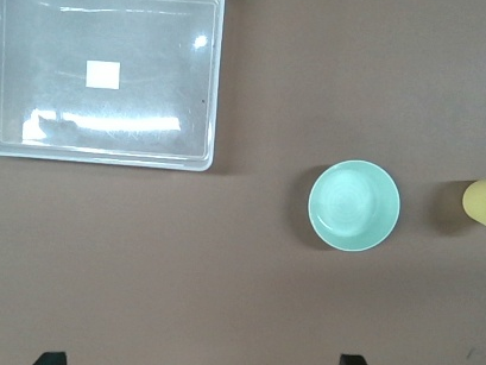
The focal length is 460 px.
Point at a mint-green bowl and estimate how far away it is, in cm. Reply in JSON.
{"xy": [353, 206], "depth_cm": 64.5}
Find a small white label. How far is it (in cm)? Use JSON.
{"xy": [102, 73], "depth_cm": 62.8}
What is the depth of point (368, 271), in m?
0.65
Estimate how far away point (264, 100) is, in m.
0.63
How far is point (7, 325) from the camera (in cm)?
66.4
